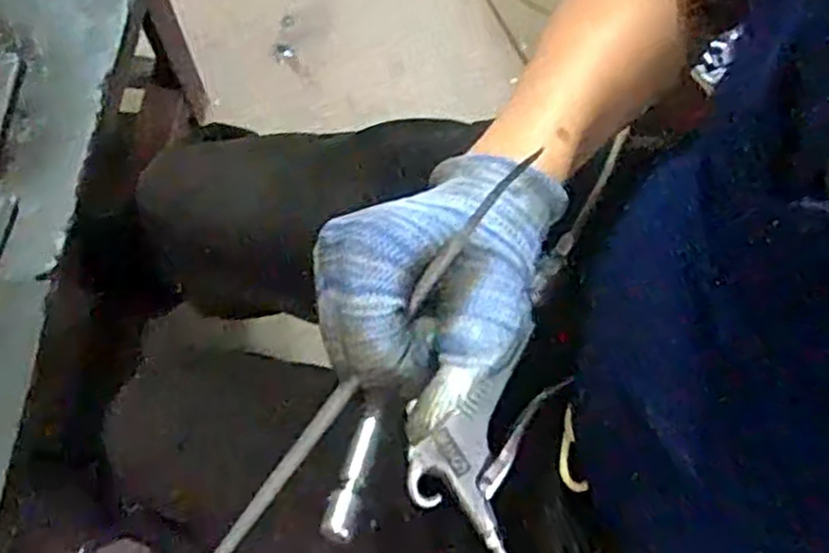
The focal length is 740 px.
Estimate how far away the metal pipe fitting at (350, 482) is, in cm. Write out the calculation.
Edges: (375, 405), (333, 543)
True size ≈ 4.8 cm
Size in pixels = √((375 − 333)² + (543 − 405)²) = 144 px
Depth = focal length × true size ÷ size in pixels = 740 × 4.8 ÷ 144 = 24.7 cm
